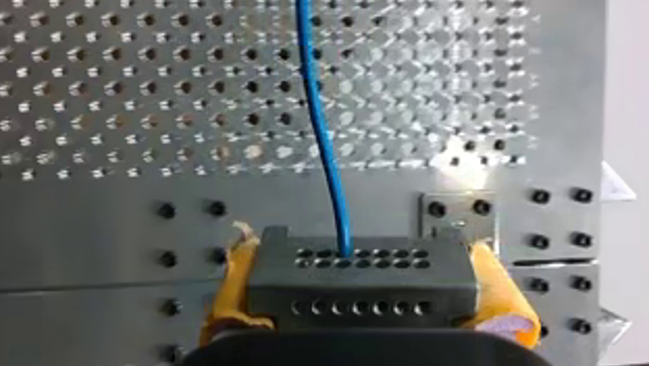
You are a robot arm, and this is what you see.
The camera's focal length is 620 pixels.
dist pixel (317, 40) to pixel (192, 50) in cm?
7.6 cm
From the camera's point of view, is pixel (317, 40) more than 19 cm away?
Yes
Looking at this photo, what's the depth of pixel (473, 238) in cm?
40.6 cm
From the camera's point of view, is pixel (595, 92) more than 28 cm away?
Yes
Between pixel (600, 96) and pixel (192, 63), how far is it in cm?
26.5 cm
Quick one: depth of pixel (192, 63) in cm?
38.3 cm
